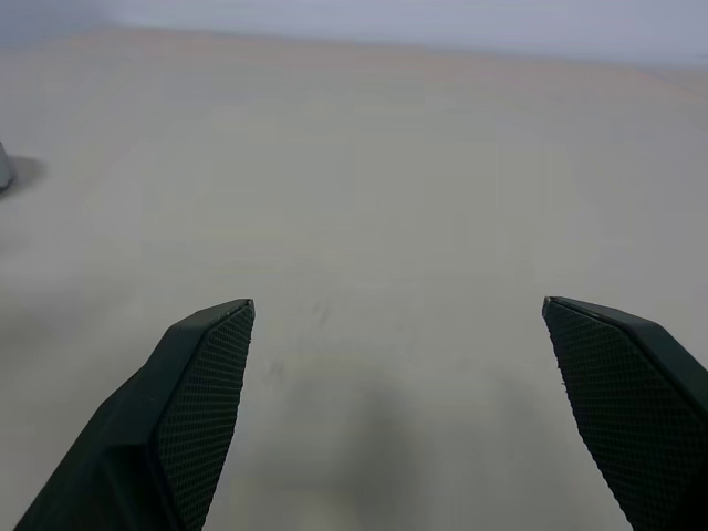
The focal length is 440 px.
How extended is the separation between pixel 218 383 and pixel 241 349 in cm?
1.6

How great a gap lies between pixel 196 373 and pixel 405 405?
92 mm

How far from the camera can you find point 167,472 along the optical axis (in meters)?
0.061

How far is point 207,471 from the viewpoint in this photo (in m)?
0.074

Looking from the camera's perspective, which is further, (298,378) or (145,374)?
(298,378)

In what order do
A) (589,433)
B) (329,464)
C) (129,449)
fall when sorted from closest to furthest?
(129,449), (589,433), (329,464)

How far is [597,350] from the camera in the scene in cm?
8.2

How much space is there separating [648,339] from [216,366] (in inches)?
2.94

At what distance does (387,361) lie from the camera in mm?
161

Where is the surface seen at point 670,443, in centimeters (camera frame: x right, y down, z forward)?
(4.7, 2.6, 6.3)

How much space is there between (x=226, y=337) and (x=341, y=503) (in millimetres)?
66

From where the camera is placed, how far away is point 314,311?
18.1 centimetres

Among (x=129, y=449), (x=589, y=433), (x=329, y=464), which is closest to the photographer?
(x=129, y=449)

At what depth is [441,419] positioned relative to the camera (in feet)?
0.460

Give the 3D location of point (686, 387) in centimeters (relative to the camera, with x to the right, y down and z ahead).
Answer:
(4.9, 1.7, 6.2)

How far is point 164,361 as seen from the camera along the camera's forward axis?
7.0 centimetres

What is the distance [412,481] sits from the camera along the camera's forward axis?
0.126 m

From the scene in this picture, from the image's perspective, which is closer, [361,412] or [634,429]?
[634,429]

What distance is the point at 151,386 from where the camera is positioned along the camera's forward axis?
0.065 metres

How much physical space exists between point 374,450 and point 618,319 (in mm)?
83

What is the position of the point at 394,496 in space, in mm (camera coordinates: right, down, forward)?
(13, 65, 123)
